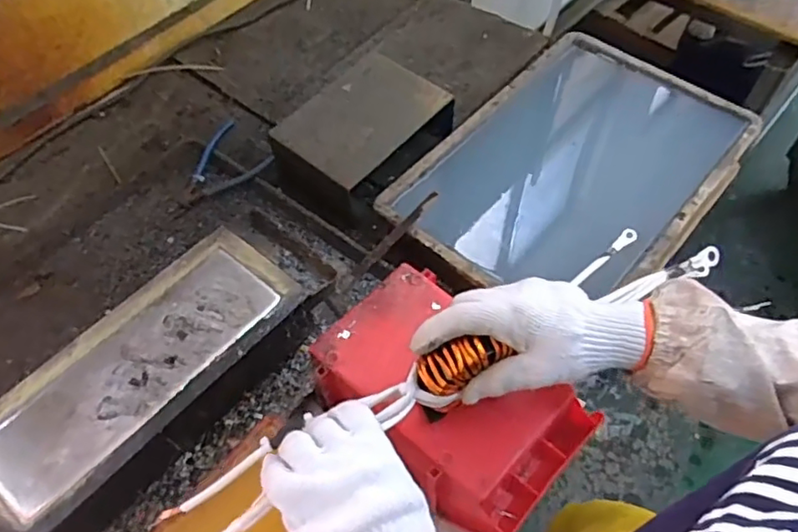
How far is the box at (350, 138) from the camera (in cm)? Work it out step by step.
Endpoints: (416, 73), (296, 199)
Physical size ~ 23.1 cm
Apparent size = sqrt((416 - 296)**2 + (199 - 73)**2) = 174 px
Focal length ~ 600 px
Depth = focal length * physical size / apparent size = 600 * 23.1 / 174 = 79.7 cm
